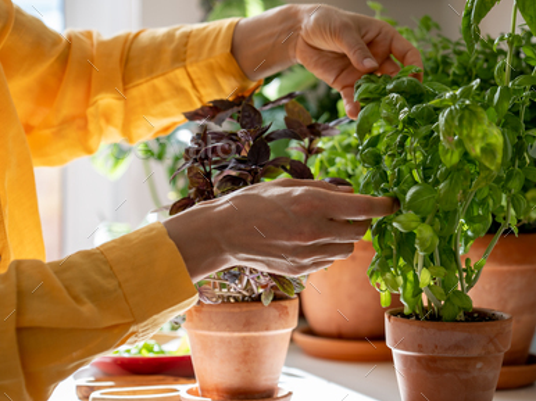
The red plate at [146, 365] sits 1.10 m from the camera.
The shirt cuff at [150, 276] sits 0.79 m from the camera.
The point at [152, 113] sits 1.16 m from the camera.
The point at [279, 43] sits 1.11 m from the camera.
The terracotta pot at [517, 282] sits 1.08 m from the camera.
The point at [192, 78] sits 1.14 m from the camera.
